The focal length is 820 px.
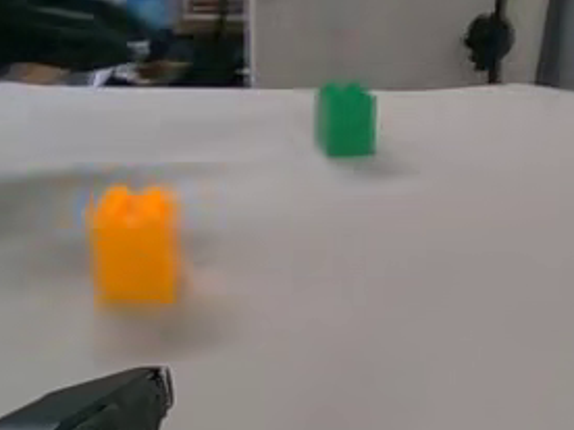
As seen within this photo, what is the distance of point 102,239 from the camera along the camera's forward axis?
13.57 inches

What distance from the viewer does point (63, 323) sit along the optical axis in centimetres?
35.0

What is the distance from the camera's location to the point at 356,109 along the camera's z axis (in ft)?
1.763

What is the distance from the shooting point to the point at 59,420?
0.257 feet

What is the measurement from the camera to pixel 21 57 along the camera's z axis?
446mm

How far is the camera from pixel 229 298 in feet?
1.214

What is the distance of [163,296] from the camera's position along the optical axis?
0.358 m
